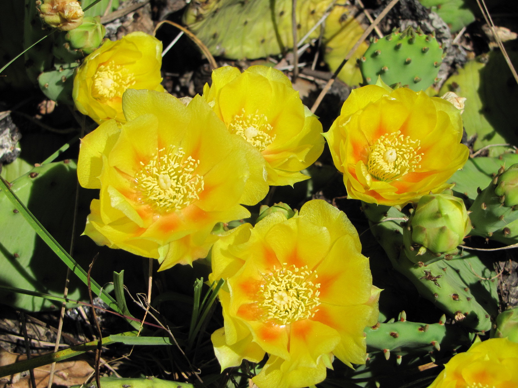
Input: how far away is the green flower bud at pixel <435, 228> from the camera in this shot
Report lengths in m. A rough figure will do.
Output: 0.24
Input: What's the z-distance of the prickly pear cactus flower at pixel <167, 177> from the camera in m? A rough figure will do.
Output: 0.26
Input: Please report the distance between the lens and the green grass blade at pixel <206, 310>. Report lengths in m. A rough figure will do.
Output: 0.26
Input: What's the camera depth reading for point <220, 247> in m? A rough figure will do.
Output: 0.23
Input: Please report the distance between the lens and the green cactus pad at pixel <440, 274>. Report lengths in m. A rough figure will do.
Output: 0.27
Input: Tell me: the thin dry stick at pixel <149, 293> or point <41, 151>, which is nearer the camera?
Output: thin dry stick at pixel <149, 293>
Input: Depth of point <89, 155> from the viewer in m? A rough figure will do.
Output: 0.24
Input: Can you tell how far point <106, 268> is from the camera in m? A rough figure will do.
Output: 0.30
